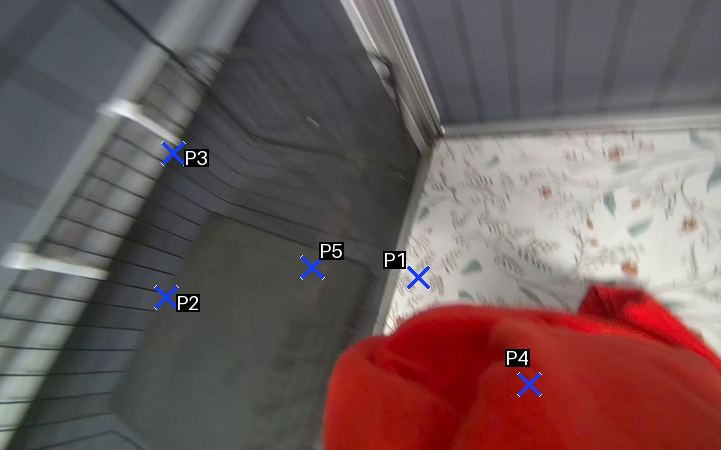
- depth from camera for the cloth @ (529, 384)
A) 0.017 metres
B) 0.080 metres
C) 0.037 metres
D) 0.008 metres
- B
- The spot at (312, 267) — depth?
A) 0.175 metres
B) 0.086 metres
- A
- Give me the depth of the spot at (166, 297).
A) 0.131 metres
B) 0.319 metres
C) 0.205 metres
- C
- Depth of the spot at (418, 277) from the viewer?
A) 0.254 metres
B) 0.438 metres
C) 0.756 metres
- B
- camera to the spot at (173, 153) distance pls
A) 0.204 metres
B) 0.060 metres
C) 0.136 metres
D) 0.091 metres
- A
